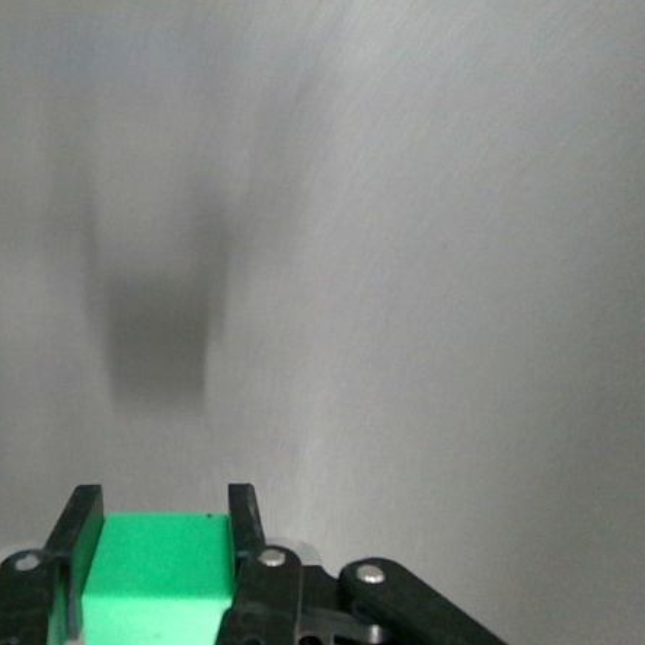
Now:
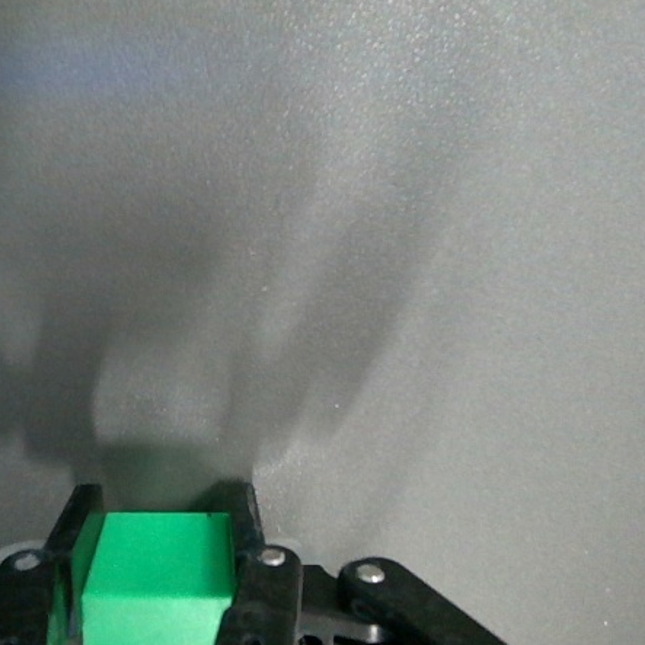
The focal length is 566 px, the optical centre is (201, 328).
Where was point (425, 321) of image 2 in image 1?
hidden
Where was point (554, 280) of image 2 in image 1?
hidden
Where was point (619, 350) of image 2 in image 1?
hidden
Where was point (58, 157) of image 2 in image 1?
out of view
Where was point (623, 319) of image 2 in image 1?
hidden
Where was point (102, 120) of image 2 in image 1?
out of view
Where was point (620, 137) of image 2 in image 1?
hidden
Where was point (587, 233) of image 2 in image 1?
hidden
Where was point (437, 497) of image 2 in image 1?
out of view
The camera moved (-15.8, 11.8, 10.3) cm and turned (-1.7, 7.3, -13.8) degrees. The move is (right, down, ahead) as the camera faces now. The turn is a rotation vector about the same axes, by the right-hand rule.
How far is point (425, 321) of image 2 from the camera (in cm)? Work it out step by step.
In image 1: hidden, so can't triangulate
Depth ≈ 14.5 cm
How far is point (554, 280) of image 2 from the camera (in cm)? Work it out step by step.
In image 1: hidden, so can't triangulate
Depth ≈ 14.2 cm
